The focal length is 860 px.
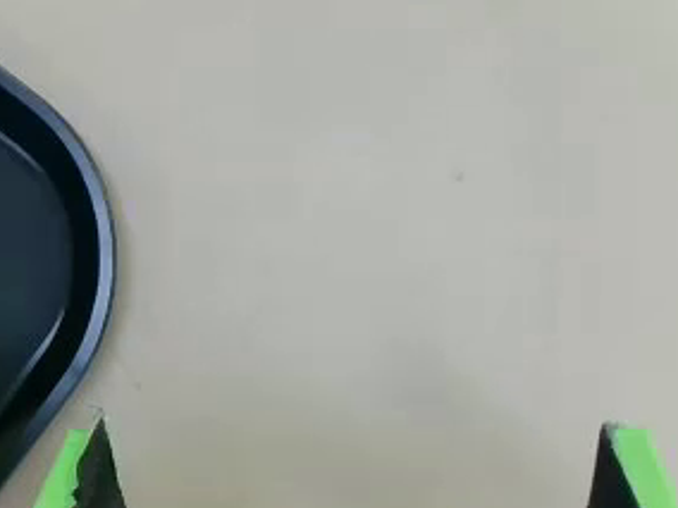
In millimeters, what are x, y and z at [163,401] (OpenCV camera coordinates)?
(-50, 43, 244)

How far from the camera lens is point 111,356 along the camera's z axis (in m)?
0.243

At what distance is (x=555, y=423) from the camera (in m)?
0.258

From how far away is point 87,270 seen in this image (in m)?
0.237

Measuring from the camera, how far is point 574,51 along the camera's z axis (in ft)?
0.892

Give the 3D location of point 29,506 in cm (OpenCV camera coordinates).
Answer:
(-9.0, 7.5, 23.5)

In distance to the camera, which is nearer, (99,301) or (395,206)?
(99,301)

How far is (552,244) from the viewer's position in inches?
10.39

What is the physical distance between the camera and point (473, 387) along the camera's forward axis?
25.6cm

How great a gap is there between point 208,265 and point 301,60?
69mm

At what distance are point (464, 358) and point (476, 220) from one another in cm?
4.2

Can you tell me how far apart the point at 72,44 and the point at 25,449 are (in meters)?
0.121

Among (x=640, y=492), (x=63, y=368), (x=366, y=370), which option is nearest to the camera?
(x=640, y=492)

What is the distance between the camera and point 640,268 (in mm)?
267

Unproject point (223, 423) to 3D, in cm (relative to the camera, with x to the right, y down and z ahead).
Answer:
(-3.3, 4.9, 24.5)

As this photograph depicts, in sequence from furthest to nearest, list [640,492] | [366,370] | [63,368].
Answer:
[366,370] > [63,368] > [640,492]

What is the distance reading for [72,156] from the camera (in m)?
0.234

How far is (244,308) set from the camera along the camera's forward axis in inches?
9.83

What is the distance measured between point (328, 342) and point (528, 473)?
2.92 inches

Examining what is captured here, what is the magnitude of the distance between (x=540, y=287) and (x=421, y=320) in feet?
0.129

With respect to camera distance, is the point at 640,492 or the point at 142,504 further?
the point at 142,504
